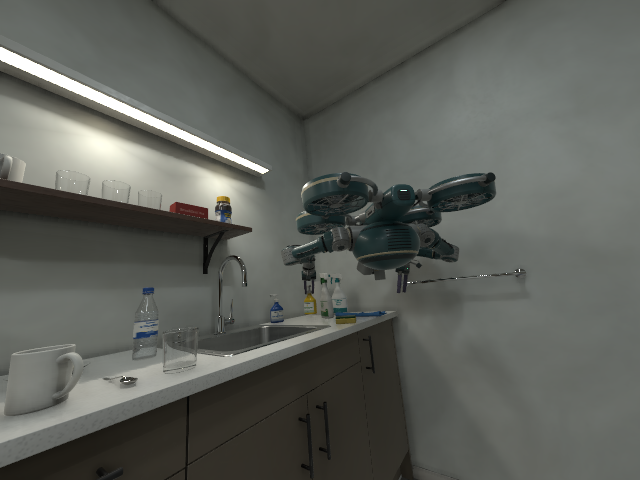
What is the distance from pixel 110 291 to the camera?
92.3cm

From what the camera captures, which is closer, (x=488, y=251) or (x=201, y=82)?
(x=488, y=251)

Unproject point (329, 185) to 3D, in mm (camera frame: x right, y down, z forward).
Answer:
(30, -171, 778)

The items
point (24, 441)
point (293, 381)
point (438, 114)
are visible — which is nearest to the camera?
point (24, 441)

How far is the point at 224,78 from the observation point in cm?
157.7

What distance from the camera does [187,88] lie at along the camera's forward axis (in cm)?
134.7

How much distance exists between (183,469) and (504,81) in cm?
206.6

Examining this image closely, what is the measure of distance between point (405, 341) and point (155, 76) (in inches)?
77.65

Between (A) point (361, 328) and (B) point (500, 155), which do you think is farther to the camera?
(B) point (500, 155)

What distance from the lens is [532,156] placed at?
125.8 cm

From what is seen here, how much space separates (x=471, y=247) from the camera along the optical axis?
1.367 metres

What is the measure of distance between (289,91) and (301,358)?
1.896 metres

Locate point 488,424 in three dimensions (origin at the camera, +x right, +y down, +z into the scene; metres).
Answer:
(0.842, 0.921, 1.235)

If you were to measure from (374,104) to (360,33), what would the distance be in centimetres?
43.9

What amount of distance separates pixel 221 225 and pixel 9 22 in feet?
3.117

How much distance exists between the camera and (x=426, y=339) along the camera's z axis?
56.89 inches

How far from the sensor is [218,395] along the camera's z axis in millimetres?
597

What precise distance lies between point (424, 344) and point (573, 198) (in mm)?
1029

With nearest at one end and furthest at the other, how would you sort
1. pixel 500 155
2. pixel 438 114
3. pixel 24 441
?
pixel 24 441 → pixel 500 155 → pixel 438 114

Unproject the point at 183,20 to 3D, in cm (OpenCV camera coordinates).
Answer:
(-75.9, -122.0, 137.4)

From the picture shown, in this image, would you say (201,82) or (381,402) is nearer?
(381,402)

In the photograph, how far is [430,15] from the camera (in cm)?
145.6

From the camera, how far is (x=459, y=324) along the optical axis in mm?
1357
